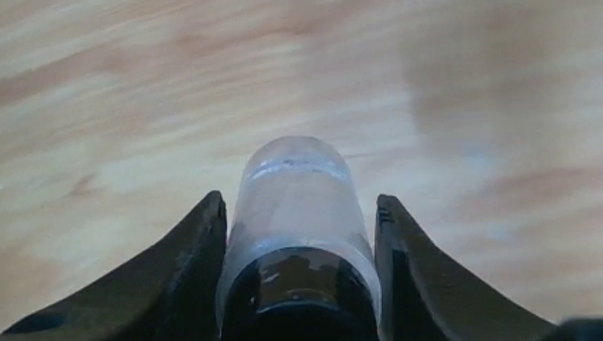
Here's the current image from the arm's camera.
For the spot at (413, 259) and the spot at (592, 81), which is farther from the camera? Reply in plain English.
The farther one is the spot at (592, 81).
The spot at (329, 240) is it farther from camera than the spot at (478, 60)? Answer yes or no.
No.
Need to know the nearer one: the spot at (87, 124) or the spot at (393, 23). Reply in plain English.
The spot at (393, 23), by the look of it.
how far between the spot at (70, 110) and the spot at (413, 259)
(Unit: inches) Reply in plain English.
It's about 11.1 inches.
